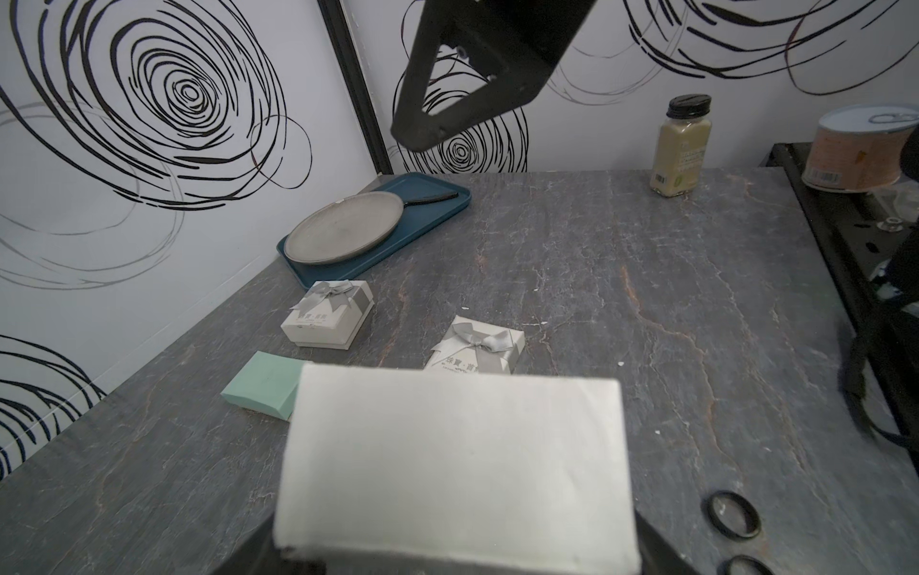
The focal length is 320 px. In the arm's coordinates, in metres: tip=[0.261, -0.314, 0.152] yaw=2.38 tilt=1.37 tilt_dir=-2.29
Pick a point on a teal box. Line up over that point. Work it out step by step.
Teal box: at (260, 390)
Going straight down, the gripper lands at: (457, 471)
Offset right in the image ≈ -0.217 m
Offset up in the image ≈ 0.140 m
Image right, in the arm's axes = (cos(yaw), sin(yaw)) = (cos(2.38), sin(2.38)) = (-0.724, 0.690)
Image up, in the arm's axes = (-sin(yaw), cos(yaw)) = (-0.690, -0.724)
Move = offset right × image right + offset up × image up = -0.217 × (-0.724, 0.690) + 0.140 × (-0.690, -0.724) = (0.061, -0.251) m
New position = tip + move = (0.261, -0.314) + (0.061, -0.251) = (0.322, -0.565) m
Distance to move = √(0.061² + (-0.251)²) = 0.258 m
Lined up to begin with (within 0.02 m)? 0.258 ≥ 0.02, so no
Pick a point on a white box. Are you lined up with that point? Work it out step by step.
White box: at (461, 362)
Going straight down, the gripper lands at: (457, 471)
Offset right in the image ≈ -0.024 m
Offset up in the image ≈ 0.144 m
Image right, in the arm's axes = (cos(yaw), sin(yaw)) = (cos(2.38), sin(2.38)) = (-0.724, 0.690)
Image up, in the arm's axes = (-sin(yaw), cos(yaw)) = (-0.690, -0.724)
Move = offset right × image right + offset up × image up = -0.024 × (-0.724, 0.690) + 0.144 × (-0.690, -0.724) = (-0.082, -0.121) m
New position = tip + move = (0.261, -0.314) + (-0.082, -0.121) = (0.179, -0.435) m
Distance to move = √((-0.082)² + (-0.121)²) = 0.146 m
Lined up (within 0.02 m)? 0.146 ≥ 0.02, so no
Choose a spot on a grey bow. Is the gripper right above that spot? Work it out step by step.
Grey bow: at (493, 346)
Going straight down, the gripper lands at: (457, 471)
Offset right in the image ≈ 0.006 m
Offset up in the image ≈ 0.153 m
Image right, in the arm's axes = (cos(yaw), sin(yaw)) = (cos(2.38), sin(2.38)) = (-0.724, 0.690)
Image up, in the arm's axes = (-sin(yaw), cos(yaw)) = (-0.690, -0.724)
Move = offset right × image right + offset up × image up = 0.006 × (-0.724, 0.690) + 0.153 × (-0.690, -0.724) = (-0.110, -0.107) m
New position = tip + move = (0.261, -0.314) + (-0.110, -0.107) = (0.151, -0.421) m
Distance to move = √((-0.110)² + (-0.107)²) = 0.153 m
Lined up (within 0.02 m)? 0.153 ≥ 0.02, so no
